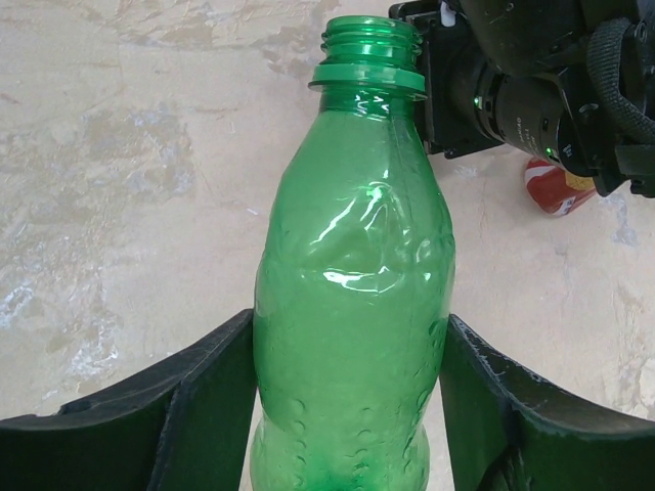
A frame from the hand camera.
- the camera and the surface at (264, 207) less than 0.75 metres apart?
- Yep.
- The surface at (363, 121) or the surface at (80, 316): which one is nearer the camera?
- Closer: the surface at (363, 121)
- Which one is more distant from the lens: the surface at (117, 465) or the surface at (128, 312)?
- Looks like the surface at (128, 312).
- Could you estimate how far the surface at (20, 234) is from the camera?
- I'd say 0.33 metres.
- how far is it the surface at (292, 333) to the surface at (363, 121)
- My estimate is 0.06 metres.
